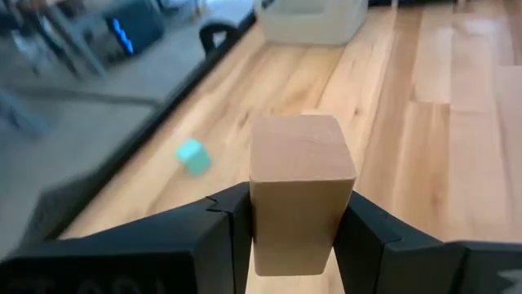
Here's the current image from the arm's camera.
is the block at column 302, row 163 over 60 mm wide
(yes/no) no
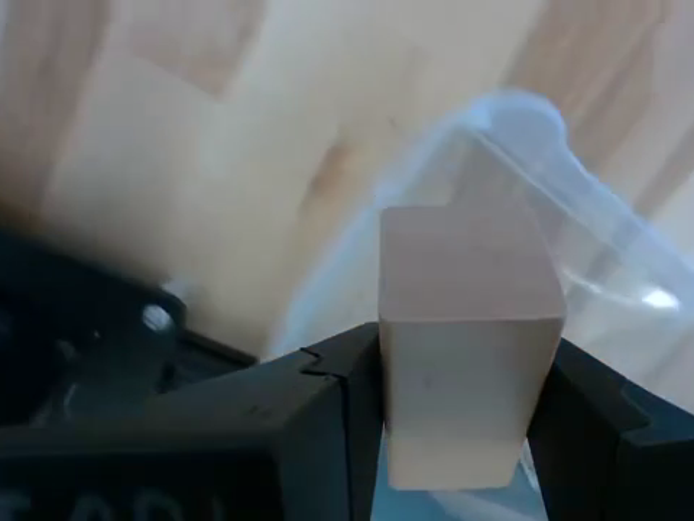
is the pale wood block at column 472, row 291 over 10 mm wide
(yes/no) yes
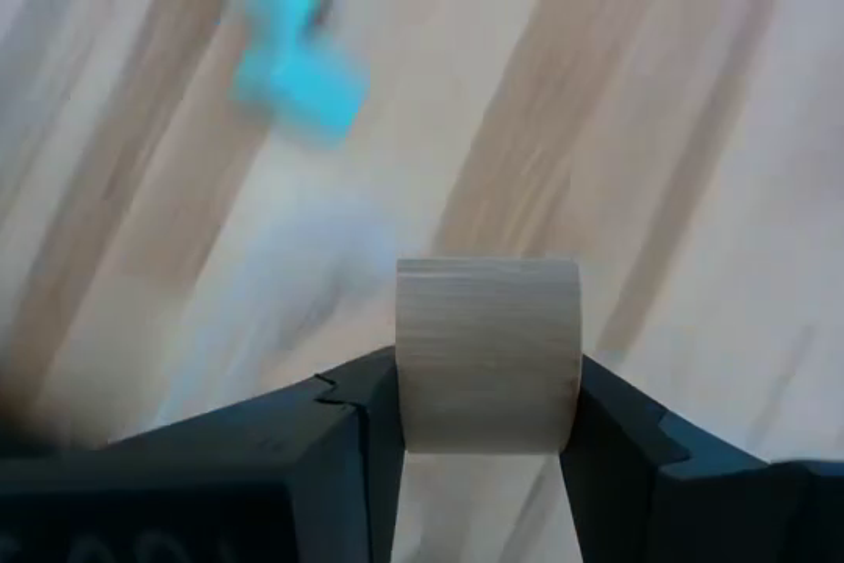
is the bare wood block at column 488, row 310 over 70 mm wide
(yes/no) no
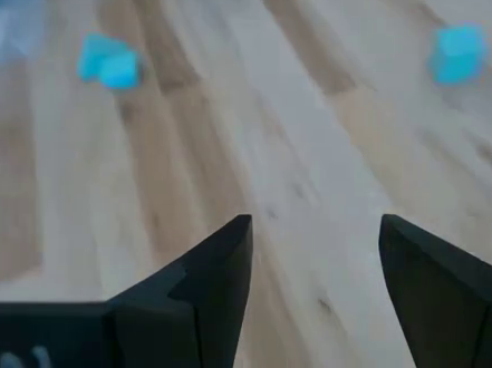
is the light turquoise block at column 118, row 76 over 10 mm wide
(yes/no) yes
